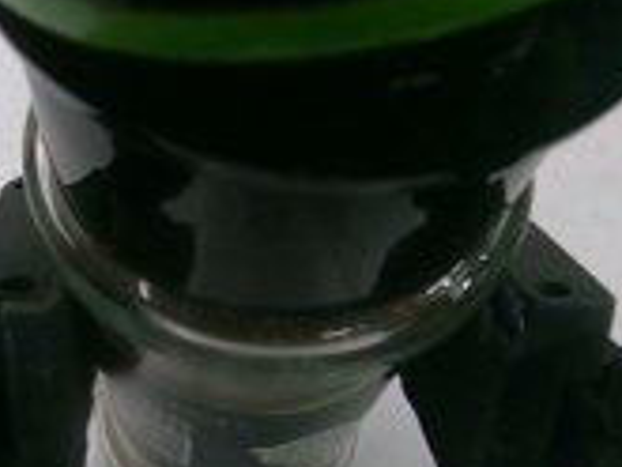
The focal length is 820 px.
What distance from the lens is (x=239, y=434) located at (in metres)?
0.073

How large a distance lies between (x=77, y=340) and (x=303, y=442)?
0.026 meters

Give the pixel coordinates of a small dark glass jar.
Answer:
(250, 261)

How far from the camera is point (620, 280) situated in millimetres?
159

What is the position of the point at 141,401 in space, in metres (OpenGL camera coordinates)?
(-0.016, -0.015, -0.073)

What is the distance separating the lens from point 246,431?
72 millimetres

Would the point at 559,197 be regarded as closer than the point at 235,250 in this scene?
No

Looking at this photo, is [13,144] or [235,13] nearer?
[235,13]

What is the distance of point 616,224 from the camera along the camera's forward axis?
0.166m

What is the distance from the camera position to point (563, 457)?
0.064 metres

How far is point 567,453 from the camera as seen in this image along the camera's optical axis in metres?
0.064

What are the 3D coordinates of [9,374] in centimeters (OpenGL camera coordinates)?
(-2.3, -1.1, -6.0)

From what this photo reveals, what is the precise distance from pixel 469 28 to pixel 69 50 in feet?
0.054

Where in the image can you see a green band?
(337,28)

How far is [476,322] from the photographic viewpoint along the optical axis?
70mm

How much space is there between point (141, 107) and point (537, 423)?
0.044 meters

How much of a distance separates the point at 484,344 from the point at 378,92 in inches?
1.47

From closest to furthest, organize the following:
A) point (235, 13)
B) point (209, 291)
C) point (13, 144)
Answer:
point (235, 13) < point (209, 291) < point (13, 144)

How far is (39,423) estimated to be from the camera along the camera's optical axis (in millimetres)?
60
